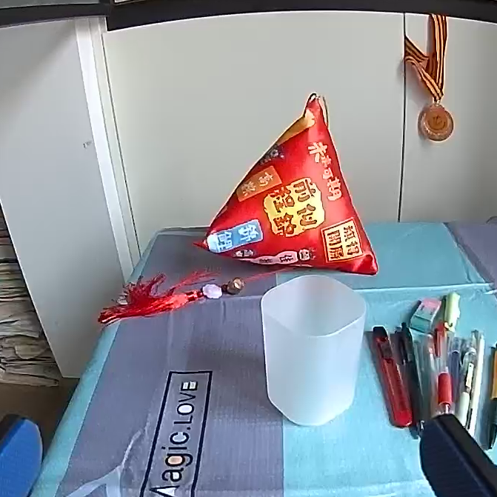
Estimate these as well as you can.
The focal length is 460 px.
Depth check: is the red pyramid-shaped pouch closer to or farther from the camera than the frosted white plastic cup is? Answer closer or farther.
Farther

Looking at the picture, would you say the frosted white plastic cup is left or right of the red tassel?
Right

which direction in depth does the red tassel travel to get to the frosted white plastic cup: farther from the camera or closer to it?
Closer

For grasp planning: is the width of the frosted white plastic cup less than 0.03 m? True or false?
False

